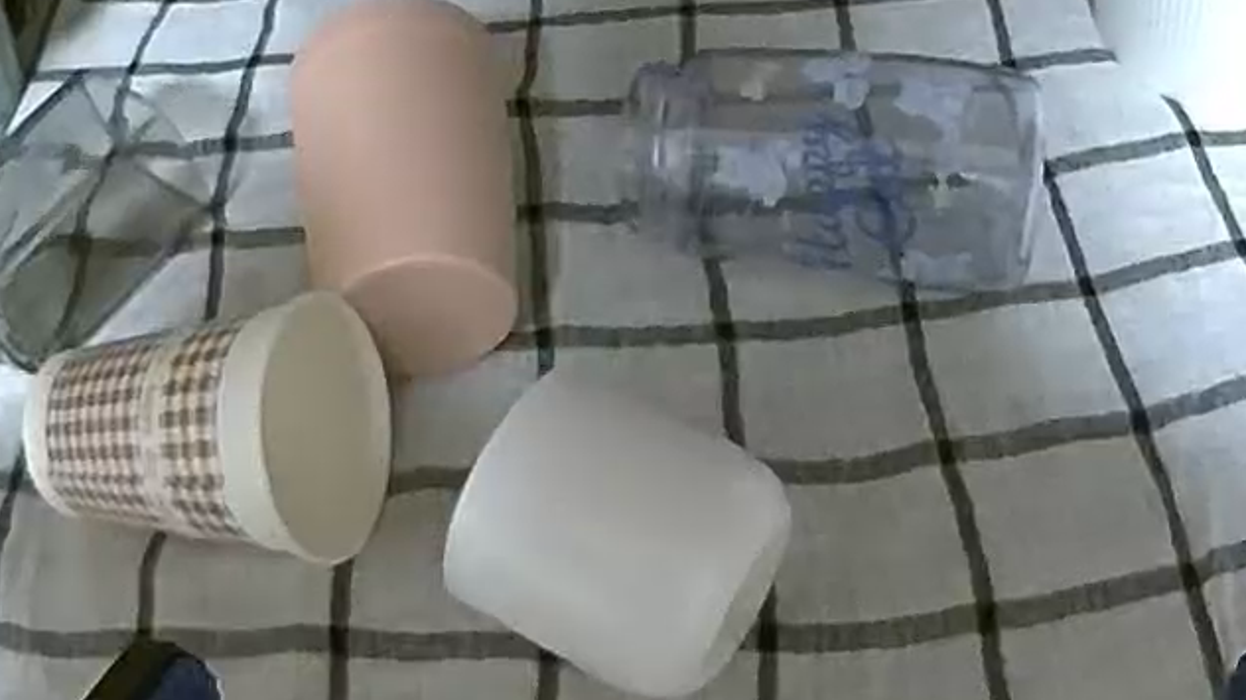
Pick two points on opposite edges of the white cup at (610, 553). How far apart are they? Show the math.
Real size: about 6.3 cm
Endpoints: (559, 657), (679, 417)
Size in pixels = sqrt((679 - 559)^2 + (657 - 417)^2) = 268 px
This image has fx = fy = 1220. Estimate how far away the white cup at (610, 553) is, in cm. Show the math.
Depth = focal length * real size / size in pixels = 1220 * 6.3 / 268 = 28.7 cm
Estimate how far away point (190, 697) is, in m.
0.098
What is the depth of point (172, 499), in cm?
29.4
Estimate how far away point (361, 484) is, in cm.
32.7
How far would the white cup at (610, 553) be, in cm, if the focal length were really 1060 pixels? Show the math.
Depth = focal length * real size / size in pixels = 1060 * 6.3 / 268 = 24.9 cm
